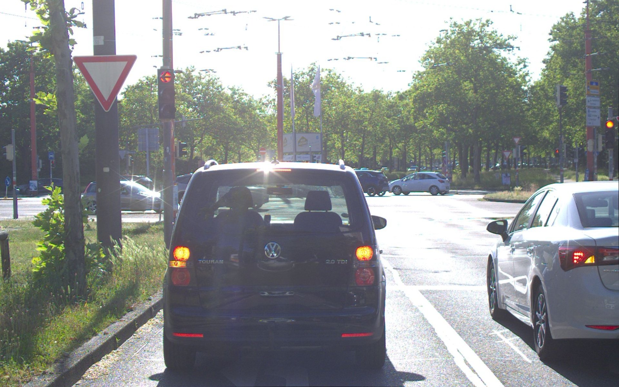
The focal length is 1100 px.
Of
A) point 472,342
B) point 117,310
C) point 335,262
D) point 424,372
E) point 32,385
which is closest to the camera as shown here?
point 32,385

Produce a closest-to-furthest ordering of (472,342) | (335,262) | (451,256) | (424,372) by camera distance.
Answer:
(335,262) → (424,372) → (472,342) → (451,256)

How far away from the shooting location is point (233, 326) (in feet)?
26.1

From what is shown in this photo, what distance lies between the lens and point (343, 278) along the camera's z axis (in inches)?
317

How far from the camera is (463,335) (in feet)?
34.7

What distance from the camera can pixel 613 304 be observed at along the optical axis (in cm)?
809

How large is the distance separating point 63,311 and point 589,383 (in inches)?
194

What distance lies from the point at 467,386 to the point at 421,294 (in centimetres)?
617

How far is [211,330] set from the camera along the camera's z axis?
8.06 m

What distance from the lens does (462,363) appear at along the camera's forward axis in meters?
8.98

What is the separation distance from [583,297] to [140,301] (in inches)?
211

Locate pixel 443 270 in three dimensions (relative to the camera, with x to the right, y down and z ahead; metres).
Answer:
(2.22, 1.31, 17.99)

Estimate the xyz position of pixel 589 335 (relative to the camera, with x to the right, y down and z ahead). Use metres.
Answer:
(2.10, 1.08, 8.25)

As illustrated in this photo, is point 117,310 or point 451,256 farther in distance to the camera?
point 451,256

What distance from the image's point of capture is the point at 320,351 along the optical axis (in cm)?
822

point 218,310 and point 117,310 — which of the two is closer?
point 218,310

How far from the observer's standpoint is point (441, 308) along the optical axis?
500 inches

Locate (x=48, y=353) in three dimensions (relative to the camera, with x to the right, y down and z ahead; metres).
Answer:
(-1.96, 1.23, 8.38)

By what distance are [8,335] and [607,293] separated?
15.4ft

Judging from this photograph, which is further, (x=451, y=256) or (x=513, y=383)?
(x=451, y=256)

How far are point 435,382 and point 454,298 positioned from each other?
5.68 meters

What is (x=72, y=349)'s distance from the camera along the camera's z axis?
871 centimetres

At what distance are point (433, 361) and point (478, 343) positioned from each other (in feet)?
3.51
